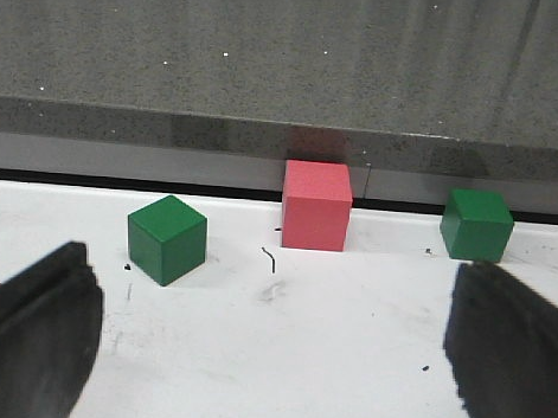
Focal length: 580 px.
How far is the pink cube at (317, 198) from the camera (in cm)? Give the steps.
True size ~ 8.1 cm
Edges: (313, 249), (320, 163)
Apparent size = sqrt((320 - 313)**2 + (249 - 163)**2) = 86 px
Distance from the camera = focal length * true size / apparent size = 580 * 8.1 / 86 = 54.6 cm
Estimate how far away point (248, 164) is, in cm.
58.1
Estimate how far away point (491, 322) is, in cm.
9.7
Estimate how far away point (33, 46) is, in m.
0.64
